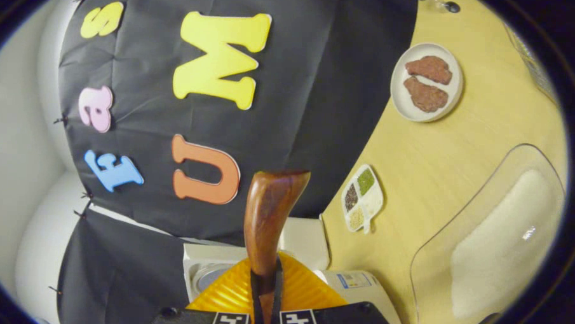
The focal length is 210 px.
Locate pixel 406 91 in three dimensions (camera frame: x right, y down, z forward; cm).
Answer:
(29.8, -19.9, 40.7)

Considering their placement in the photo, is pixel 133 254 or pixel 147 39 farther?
pixel 133 254

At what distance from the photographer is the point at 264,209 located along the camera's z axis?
0.088 meters

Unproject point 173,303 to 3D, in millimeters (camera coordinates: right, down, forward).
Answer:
(-555, 823, 659)

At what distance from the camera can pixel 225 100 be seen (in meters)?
0.577

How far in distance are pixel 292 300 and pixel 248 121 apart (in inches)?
23.12

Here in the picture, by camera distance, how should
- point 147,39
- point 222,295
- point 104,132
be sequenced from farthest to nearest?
1. point 104,132
2. point 147,39
3. point 222,295

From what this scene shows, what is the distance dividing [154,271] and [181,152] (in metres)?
0.742

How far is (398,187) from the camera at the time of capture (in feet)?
1.339

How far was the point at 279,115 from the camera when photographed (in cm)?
59.3

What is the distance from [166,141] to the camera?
24.48 inches

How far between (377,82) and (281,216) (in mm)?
579

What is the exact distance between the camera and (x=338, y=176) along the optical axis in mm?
680

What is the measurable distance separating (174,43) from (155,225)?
32.76 inches

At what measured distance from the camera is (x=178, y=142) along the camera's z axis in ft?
2.057

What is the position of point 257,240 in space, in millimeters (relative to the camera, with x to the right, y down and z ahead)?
(-14, 44, 92)

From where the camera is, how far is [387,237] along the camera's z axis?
38.0 centimetres

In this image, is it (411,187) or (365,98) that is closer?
(411,187)

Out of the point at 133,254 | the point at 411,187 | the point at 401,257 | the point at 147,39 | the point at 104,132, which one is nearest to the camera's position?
the point at 401,257

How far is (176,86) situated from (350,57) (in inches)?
21.29

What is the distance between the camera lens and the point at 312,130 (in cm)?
60.8

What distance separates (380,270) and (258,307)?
1.344ft

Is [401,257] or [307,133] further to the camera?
[307,133]
